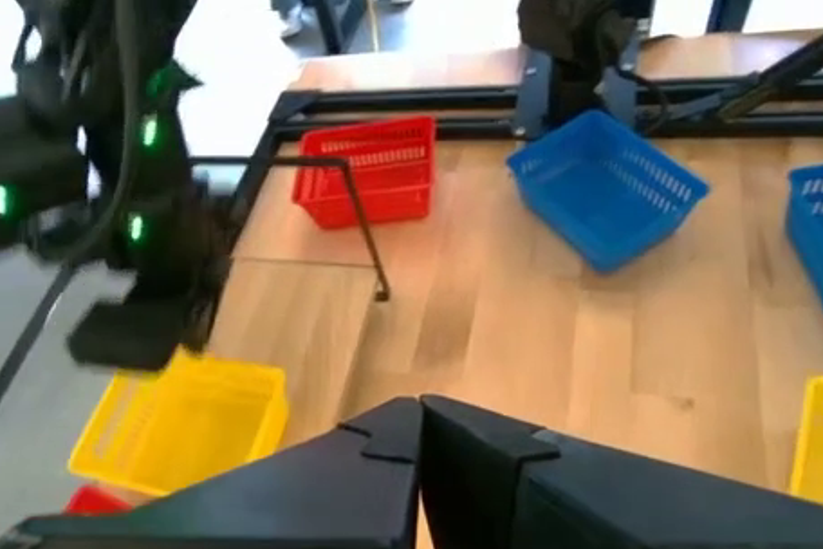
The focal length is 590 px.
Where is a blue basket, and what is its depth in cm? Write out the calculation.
Pixel: (605, 186)
Edge pixels: (551, 134), (663, 239)
Size in pixels = √((663 - 551)² + (239 - 134)²) = 154 px
Actual size ≈ 15.6 cm
Distance from the camera = focal length · actual size / size in pixels = 590 · 15.6 / 154 = 59.8 cm
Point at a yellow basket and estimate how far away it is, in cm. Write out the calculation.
Pixel: (188, 421)
Edge pixels: (69, 463), (284, 379)
Size in pixels = √((284 - 69)² + (463 - 379)²) = 231 px
Actual size ≈ 18.1 cm
Distance from the camera = focal length · actual size / size in pixels = 590 · 18.1 / 231 = 46.2 cm
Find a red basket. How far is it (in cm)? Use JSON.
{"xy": [385, 148], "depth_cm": 65.5}
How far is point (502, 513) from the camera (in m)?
0.07
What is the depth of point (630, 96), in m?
0.64
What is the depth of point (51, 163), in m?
0.31
